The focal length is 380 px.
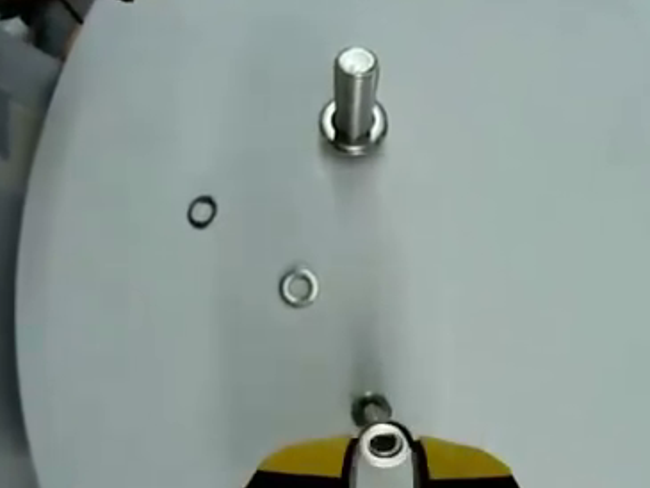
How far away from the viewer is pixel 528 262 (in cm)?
18.8

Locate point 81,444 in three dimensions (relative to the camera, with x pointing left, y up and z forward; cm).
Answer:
(15.6, -11.7, 17.4)

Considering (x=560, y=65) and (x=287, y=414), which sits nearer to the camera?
(x=287, y=414)

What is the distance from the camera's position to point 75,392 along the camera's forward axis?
0.598 ft

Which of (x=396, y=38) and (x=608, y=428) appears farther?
(x=396, y=38)

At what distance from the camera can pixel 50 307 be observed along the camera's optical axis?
0.645ft

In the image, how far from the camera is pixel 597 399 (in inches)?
6.50

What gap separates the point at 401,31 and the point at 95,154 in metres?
0.23

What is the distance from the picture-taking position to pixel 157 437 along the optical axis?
17.5 centimetres

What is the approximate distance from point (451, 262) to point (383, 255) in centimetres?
3.6

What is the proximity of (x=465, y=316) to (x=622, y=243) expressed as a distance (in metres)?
0.12

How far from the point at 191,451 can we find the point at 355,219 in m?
0.15

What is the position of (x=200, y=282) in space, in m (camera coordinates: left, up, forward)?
(0.067, -0.019, 0.194)

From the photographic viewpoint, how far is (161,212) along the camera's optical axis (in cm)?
20.6

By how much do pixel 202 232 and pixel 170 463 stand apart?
130 millimetres

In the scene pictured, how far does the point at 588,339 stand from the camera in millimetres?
175

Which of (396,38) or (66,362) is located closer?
(66,362)

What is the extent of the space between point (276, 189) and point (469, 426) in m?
0.16

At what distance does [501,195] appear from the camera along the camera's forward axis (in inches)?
7.82

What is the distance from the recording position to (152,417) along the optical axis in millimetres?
177

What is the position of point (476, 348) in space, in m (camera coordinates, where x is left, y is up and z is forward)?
(-0.077, -0.053, 0.178)
